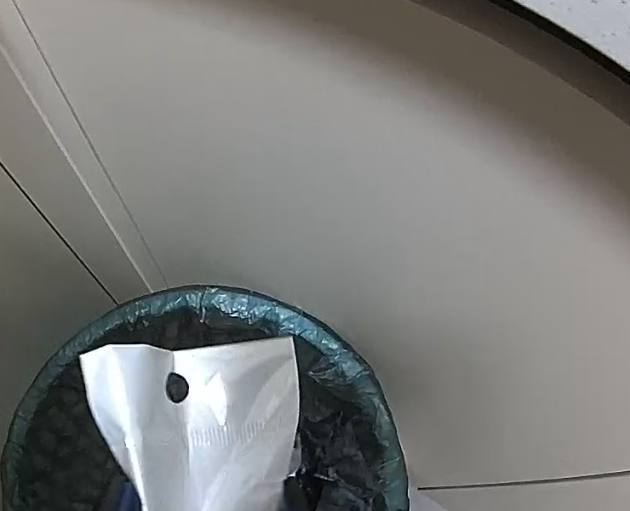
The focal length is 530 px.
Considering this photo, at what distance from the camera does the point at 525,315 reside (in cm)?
20.4

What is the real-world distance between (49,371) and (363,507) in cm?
24.6

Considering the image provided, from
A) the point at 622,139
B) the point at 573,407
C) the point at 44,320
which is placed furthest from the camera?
the point at 44,320

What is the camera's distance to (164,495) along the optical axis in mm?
100

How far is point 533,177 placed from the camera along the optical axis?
0.478ft

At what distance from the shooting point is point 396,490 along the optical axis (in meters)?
0.306

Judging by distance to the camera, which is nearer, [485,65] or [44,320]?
[485,65]

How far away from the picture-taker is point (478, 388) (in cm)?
29.1

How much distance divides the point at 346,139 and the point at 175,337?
0.245m

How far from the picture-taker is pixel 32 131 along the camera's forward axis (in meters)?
0.314

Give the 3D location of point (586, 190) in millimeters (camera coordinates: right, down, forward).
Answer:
(78, -22, 136)

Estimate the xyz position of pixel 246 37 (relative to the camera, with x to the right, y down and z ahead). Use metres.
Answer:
(-0.019, -0.074, 0.165)

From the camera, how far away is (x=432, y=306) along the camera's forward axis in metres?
0.248

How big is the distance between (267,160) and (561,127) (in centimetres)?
13.2

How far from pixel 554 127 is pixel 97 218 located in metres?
0.404

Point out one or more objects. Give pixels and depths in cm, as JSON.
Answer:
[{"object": "bin", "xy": [66, 479], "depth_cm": 34.8}, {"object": "bag", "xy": [199, 485], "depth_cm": 10.5}]

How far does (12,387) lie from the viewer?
0.418m
